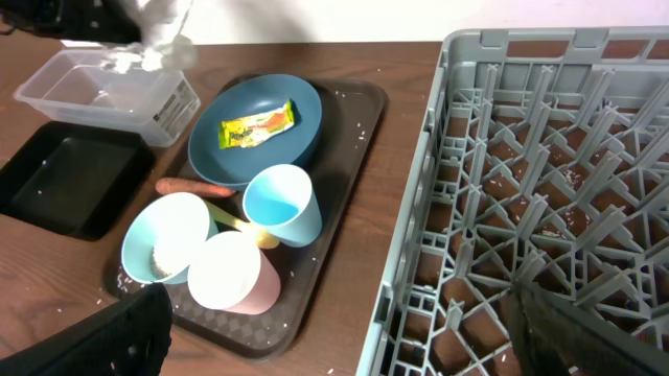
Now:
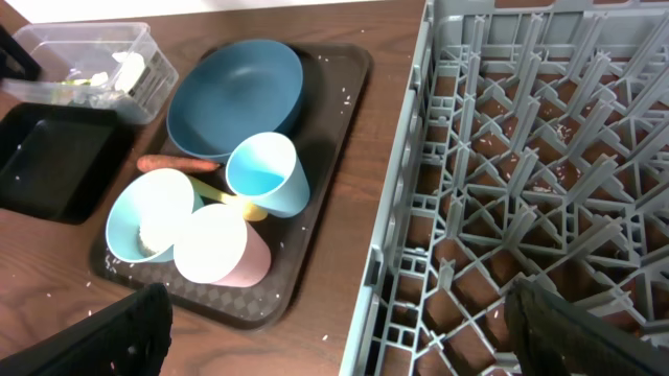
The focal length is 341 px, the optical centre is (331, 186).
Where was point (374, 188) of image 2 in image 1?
[385, 223]
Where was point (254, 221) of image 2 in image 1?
[266, 249]
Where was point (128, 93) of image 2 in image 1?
[152, 118]
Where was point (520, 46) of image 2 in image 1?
[530, 93]
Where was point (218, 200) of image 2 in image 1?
[233, 226]
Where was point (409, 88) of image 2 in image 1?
[423, 129]
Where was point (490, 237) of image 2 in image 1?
[499, 279]
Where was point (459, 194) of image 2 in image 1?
[469, 235]
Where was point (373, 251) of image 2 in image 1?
[384, 287]
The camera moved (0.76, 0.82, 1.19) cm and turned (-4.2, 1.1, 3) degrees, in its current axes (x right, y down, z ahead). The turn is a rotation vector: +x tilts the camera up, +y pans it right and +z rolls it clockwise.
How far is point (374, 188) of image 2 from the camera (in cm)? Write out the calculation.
Match in image 1: (385, 223)
Lens distortion: small
Without the rotation = (385, 223) rotated by (4.2, -1.1, -3) degrees = (379, 195)
Shift in y = 195 - 188 = 7 px, too small to triangulate
Estimated depth: about 39.7 cm
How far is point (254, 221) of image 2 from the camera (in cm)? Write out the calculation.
Match in image 1: (266, 249)
Lens distortion: small
Without the rotation = (266, 249) rotated by (4.2, -1.1, -3) degrees = (263, 227)
Shift in x = 263 - 254 = 9 px, too small to triangulate
Estimated depth: about 41.3 cm
